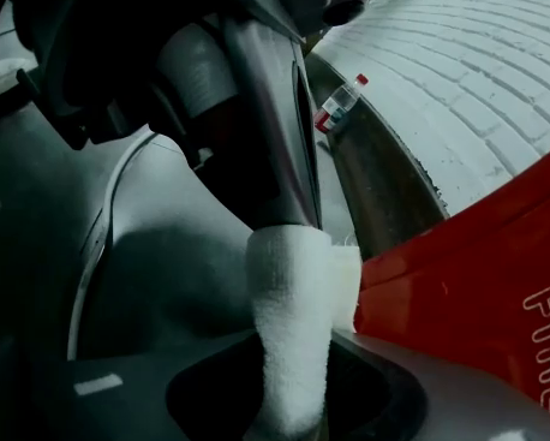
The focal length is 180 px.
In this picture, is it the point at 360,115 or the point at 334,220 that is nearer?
the point at 334,220

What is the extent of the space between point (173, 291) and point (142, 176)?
0.132m

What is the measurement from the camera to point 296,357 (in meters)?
0.067

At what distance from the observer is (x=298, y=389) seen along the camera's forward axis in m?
0.060

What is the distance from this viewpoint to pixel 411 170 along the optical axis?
271 millimetres

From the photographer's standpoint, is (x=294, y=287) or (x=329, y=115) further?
(x=329, y=115)

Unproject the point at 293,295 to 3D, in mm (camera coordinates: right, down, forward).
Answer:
(8, 34, 79)

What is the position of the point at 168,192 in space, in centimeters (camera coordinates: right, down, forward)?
(-11.5, -3.1, 18.8)

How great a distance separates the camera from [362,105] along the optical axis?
46.0 cm

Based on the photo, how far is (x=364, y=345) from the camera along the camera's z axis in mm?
66

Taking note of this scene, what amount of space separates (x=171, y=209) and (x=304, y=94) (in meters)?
0.165

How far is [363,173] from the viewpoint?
381 mm

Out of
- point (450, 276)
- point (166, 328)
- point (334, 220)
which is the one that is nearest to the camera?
point (450, 276)

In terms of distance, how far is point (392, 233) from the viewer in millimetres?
270

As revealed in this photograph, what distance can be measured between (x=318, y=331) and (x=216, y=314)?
4.20 inches

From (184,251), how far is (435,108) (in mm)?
532

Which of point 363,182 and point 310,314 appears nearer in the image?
point 310,314

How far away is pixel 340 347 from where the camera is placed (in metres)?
0.068

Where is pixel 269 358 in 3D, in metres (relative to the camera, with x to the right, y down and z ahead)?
(-0.004, 0.063, 0.070)

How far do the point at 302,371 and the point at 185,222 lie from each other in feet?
0.551

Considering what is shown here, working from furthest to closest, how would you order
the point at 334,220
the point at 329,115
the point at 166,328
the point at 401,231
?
the point at 329,115
the point at 334,220
the point at 401,231
the point at 166,328

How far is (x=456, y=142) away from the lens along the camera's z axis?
22.9 cm

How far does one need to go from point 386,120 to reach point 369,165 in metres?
0.155
